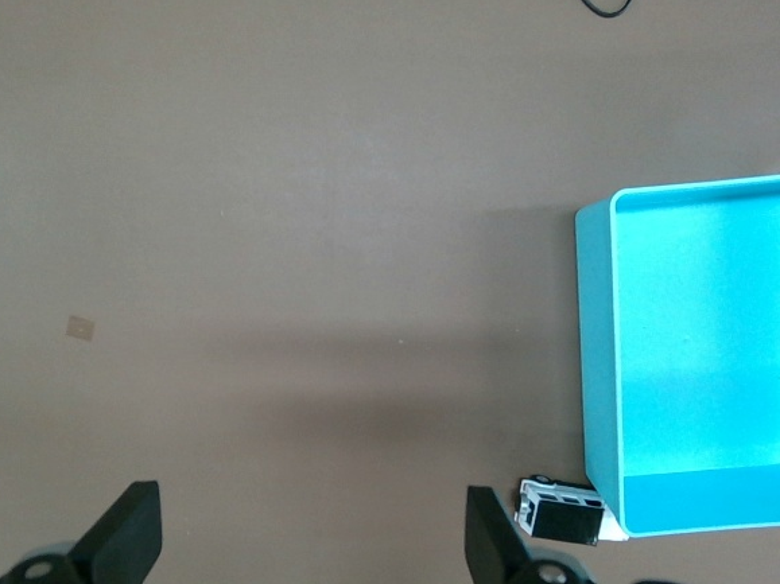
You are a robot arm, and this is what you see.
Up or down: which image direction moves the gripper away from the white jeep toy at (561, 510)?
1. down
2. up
2.
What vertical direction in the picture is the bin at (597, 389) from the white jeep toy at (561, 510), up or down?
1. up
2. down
1.
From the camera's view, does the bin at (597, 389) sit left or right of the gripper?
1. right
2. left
1.
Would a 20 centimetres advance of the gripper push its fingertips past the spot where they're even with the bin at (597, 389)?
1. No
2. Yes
1.
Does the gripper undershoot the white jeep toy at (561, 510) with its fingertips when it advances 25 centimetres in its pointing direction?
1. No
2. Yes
2.
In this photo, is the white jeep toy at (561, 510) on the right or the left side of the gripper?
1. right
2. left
1.
